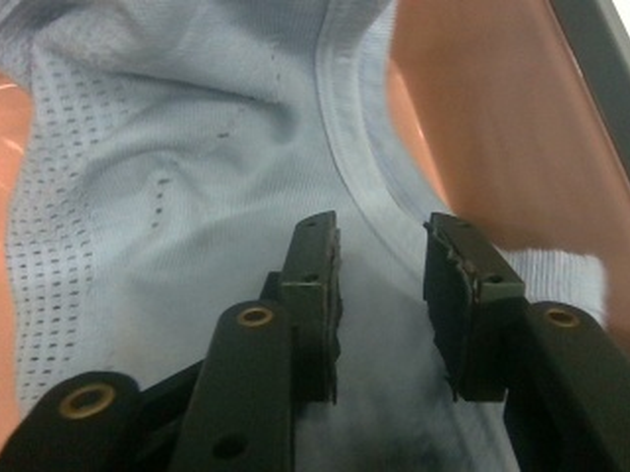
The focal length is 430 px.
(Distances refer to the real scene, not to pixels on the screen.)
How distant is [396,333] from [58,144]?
9.2 centimetres

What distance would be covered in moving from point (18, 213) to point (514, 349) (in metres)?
0.116

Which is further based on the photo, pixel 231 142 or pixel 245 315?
pixel 231 142

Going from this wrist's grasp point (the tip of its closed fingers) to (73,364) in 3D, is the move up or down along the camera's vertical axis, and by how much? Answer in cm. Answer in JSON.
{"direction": "down", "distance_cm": 2.3}

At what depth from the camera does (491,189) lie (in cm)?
14.6

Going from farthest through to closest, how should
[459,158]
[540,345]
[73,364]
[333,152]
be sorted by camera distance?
[459,158], [333,152], [73,364], [540,345]

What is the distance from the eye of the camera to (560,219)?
120mm

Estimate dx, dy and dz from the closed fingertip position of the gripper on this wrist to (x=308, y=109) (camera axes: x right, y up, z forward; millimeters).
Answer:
(-19, 44, 9)

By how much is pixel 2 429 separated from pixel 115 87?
0.358 ft

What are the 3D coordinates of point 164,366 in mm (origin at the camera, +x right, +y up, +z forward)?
(-35, -31, 102)

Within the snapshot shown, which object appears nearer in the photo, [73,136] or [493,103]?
[73,136]

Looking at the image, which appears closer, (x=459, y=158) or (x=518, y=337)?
(x=518, y=337)

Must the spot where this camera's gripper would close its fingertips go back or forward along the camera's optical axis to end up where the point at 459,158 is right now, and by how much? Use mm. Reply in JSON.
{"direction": "forward", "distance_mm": 47}

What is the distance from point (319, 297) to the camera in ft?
0.247

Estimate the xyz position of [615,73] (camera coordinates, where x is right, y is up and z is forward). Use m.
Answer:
(0.072, 0.039, 0.097)

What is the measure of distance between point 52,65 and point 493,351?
0.114m

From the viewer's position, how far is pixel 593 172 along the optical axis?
106mm

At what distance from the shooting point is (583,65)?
10.4 centimetres

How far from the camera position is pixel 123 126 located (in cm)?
11.0

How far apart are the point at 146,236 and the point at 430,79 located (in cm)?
11.9

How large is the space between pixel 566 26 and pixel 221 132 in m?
0.095

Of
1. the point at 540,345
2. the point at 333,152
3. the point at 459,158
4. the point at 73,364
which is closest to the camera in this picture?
the point at 540,345

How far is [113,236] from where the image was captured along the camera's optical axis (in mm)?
114

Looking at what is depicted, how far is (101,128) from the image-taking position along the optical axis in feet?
0.352

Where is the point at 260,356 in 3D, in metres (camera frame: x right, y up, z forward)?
(-0.008, -0.018, 0.063)

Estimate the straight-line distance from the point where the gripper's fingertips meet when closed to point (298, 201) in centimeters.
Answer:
2.9

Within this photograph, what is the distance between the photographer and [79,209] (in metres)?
0.112
